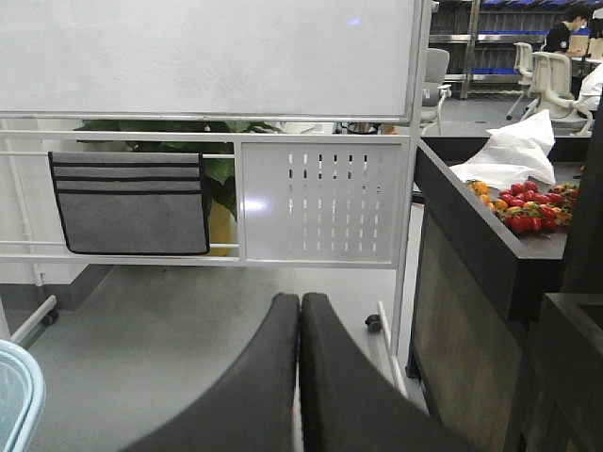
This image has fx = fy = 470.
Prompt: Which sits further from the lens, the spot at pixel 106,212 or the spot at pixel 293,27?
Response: the spot at pixel 106,212

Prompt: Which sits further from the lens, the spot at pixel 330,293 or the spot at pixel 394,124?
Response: the spot at pixel 330,293

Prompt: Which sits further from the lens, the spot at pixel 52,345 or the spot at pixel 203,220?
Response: the spot at pixel 52,345

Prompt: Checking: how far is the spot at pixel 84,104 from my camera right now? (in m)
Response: 1.18 m

